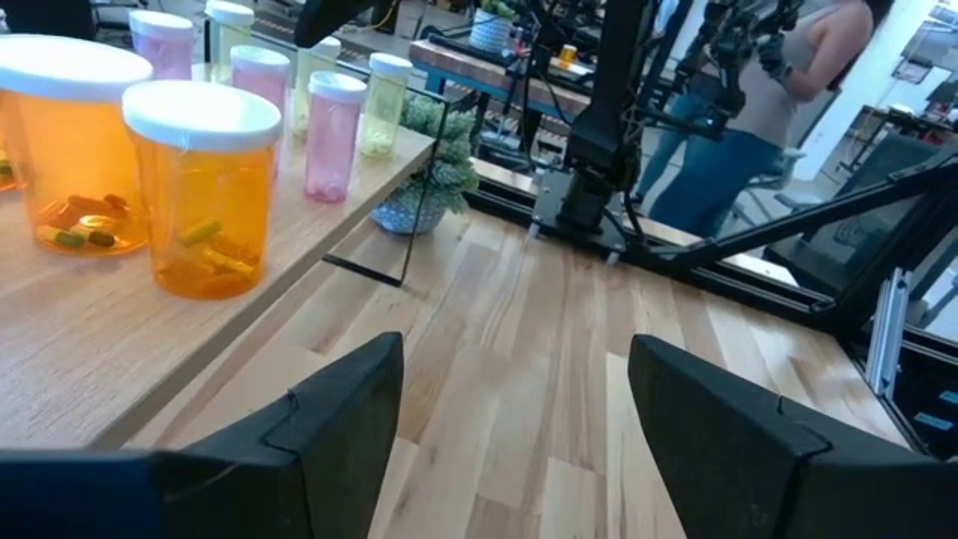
- If this photo were flipped top-to-bottom, on which side would the medicine bottle at (68, 75) appear, left or right?
- Left
- If the wrist camera were remounted upside down, on which side of the gripper would the white cap at (204, 117) show up in its photos, right or left?
- Right
